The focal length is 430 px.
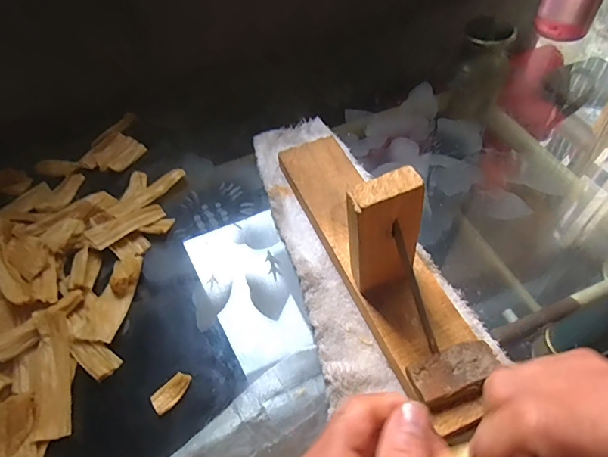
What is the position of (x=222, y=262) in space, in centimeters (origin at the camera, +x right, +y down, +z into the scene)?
(-7.1, 2.9, 37.6)

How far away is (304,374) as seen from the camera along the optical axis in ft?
1.181

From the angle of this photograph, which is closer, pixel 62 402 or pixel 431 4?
pixel 62 402

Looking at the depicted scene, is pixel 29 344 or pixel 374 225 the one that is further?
pixel 29 344

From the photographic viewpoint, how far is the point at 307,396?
357mm

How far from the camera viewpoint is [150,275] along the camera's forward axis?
0.368 m

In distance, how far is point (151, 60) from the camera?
51.2 cm

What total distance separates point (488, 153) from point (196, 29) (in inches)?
14.10

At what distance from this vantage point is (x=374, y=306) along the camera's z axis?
1.036 feet

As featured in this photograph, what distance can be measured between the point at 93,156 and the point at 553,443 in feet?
1.508

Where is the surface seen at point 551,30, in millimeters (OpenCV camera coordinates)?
(317, -253, 555)

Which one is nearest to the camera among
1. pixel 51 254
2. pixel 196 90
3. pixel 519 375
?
pixel 519 375

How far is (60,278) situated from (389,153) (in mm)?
328

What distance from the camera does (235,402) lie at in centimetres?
36.1

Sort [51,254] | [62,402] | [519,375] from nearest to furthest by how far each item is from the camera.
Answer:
[519,375] < [62,402] < [51,254]

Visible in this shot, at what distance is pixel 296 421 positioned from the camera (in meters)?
0.359

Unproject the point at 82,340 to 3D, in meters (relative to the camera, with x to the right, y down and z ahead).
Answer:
(-0.166, 0.083, 0.324)

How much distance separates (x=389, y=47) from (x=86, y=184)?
41.9 centimetres

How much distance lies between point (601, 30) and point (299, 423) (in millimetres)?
1664

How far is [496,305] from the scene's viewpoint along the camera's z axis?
2.335 feet

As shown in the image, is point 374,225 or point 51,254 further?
point 51,254

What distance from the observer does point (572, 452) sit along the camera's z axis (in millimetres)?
174

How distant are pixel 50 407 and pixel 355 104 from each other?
40.6cm
